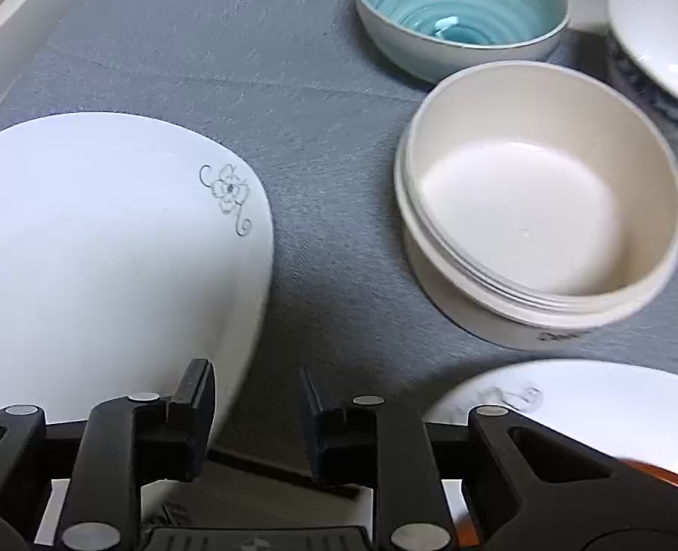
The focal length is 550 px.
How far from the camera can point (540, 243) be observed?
248 mm

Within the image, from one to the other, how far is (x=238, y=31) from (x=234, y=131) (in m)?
0.086

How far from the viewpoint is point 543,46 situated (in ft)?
0.808

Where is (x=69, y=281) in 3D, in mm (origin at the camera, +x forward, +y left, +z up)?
(228, 119, -4)

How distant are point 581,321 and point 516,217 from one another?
3.18 inches

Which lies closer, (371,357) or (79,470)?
(79,470)

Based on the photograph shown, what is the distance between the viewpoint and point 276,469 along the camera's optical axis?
20.6 cm

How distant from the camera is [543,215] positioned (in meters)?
0.254

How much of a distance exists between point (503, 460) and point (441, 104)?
0.593 ft

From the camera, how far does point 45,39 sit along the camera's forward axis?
0.329 meters

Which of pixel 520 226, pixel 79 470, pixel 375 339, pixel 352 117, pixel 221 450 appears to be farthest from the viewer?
pixel 352 117

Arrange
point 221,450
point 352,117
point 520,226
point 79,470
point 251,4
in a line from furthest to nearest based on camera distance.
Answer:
point 251,4 → point 352,117 → point 520,226 → point 221,450 → point 79,470

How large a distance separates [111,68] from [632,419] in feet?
1.088

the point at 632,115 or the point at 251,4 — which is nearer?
the point at 632,115

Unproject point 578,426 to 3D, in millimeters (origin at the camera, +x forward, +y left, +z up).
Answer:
(186, -89, -55)

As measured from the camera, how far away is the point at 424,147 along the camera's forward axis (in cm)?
23.4

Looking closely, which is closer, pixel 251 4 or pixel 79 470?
pixel 79 470

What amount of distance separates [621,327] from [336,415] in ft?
0.588

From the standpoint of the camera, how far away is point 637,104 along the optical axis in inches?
9.83

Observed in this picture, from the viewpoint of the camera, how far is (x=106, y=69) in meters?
0.307

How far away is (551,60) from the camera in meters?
0.307

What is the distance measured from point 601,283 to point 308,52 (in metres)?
0.208

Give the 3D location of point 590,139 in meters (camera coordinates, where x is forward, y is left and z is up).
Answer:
(0.245, -0.122, 0.063)
